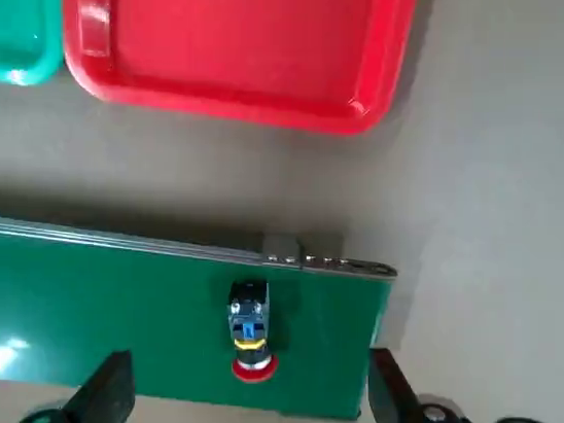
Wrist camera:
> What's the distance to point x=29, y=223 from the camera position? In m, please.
0.330 metres
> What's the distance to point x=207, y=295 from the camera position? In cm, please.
33.4 centimetres
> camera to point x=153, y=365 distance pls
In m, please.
0.356 metres
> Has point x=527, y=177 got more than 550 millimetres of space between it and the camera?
nope
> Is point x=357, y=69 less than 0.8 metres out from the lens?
yep
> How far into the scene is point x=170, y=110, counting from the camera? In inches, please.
13.9 inches
